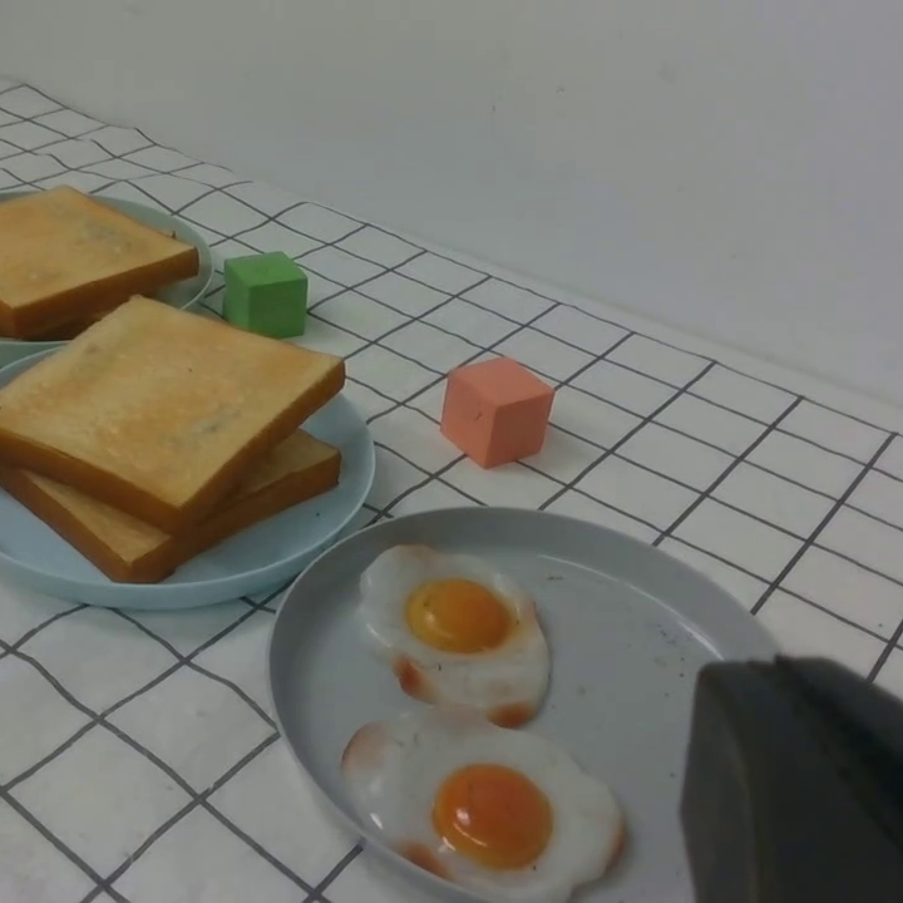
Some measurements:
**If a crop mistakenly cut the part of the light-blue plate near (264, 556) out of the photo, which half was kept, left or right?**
right

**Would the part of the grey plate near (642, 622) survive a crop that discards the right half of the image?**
no

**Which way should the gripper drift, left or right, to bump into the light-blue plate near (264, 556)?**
left

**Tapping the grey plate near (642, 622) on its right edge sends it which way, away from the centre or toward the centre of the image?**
toward the centre

